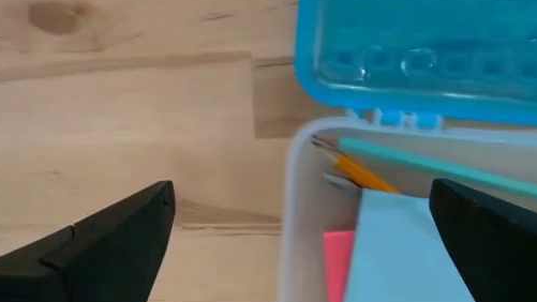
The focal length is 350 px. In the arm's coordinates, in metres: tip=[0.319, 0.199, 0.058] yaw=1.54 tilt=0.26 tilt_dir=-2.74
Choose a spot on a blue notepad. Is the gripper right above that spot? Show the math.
Blue notepad: pixel (407, 290)
Where the gripper would land: (310, 156)
Error right in the image ≈ 0.045 m
Error up in the image ≈ -0.056 m
Image right, in the arm's axes = (cos(yaw), sin(yaw)) = (cos(1.54), sin(1.54)) = (0.031, 1.000)
Image up, in the arm's axes = (-sin(yaw), cos(yaw)) = (-1.000, 0.031)
Move = error right × image right + error up × image up = 0.045 × (0.031, 1.000) + (-0.056) × (-1.000, 0.031) = (0.057, 0.043) m
Goal = tip + move = (0.319, 0.199) + (0.057, 0.043) = (0.376, 0.242) m
Distance to move = √(0.057² + 0.043²) = 0.071 m
Lined up (within 0.02 m)? 0.071 ≥ 0.02, so no
